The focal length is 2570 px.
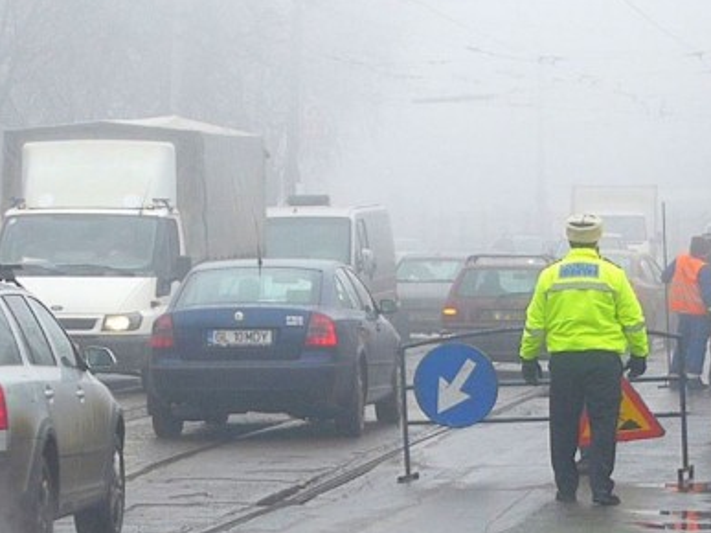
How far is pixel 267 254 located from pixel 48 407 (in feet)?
74.2

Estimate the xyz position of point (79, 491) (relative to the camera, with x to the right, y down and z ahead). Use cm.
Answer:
(-140, 115, 1303)

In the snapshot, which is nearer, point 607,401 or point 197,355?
point 607,401

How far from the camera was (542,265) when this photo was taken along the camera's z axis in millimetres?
32079

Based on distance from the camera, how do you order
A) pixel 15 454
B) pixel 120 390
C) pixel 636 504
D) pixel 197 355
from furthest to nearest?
1. pixel 120 390
2. pixel 197 355
3. pixel 636 504
4. pixel 15 454

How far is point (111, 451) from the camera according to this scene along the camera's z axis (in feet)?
45.3

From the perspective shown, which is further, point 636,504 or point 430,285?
point 430,285

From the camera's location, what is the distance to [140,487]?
1700 cm

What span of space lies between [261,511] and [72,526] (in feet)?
3.93

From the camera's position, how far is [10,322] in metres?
12.8

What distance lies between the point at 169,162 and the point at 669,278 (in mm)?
6533

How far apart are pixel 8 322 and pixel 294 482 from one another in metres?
4.85

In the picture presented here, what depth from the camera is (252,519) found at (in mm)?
14797

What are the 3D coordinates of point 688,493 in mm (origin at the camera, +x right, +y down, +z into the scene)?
(2072, 1416, 16097)

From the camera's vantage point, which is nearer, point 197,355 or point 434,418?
point 434,418

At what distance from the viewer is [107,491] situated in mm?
13613

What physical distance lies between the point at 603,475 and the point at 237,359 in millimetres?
6047

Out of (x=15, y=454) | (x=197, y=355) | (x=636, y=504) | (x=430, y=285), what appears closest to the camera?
(x=15, y=454)

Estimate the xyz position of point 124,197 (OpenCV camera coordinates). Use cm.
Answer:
(-275, -82, 3044)

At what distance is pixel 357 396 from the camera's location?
21127 mm

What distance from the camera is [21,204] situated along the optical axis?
1186 inches

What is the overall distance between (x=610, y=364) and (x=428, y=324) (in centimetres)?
2235

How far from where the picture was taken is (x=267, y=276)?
22.1 meters
